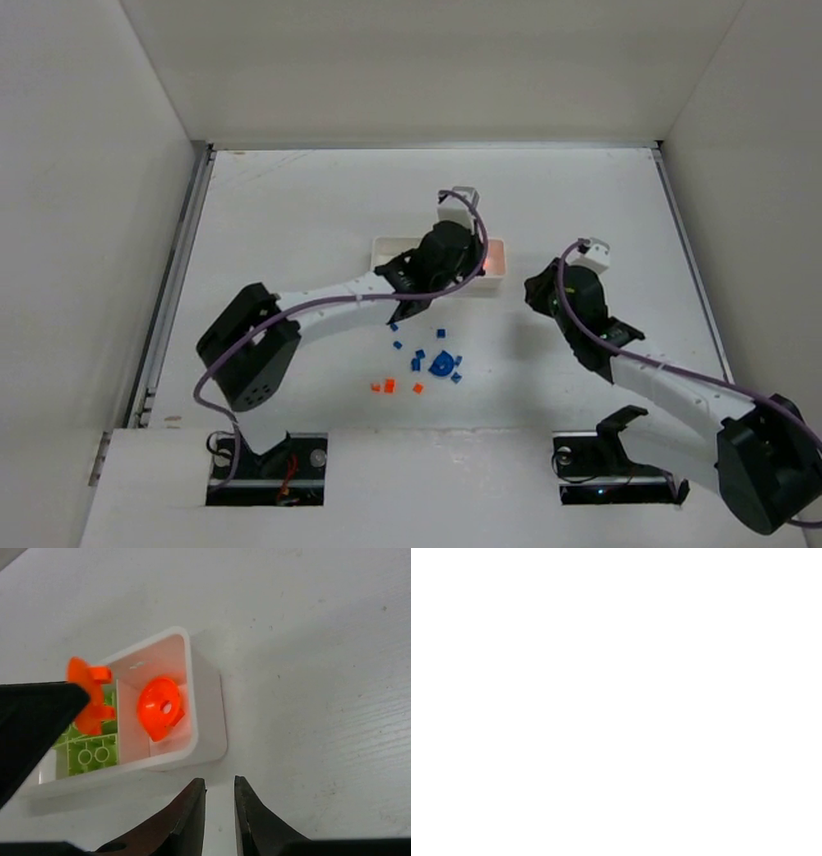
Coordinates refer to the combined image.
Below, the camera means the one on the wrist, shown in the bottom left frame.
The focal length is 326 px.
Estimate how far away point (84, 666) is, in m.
0.193
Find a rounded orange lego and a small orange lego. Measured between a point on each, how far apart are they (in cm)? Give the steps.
Rounded orange lego: at (161, 707), depth ≈ 28.3 cm
Small orange lego: at (90, 694), depth ≈ 18.4 cm
Gap in the image plane ≈ 2.0 cm
Depth gap = 28.3 - 18.4 = 9.9 cm
Distance = √(gap in the image plane² + depth gap²) = √(2.0² + 9.9²) = 10.1 cm
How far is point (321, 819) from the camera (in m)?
0.224
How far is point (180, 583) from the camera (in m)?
0.327
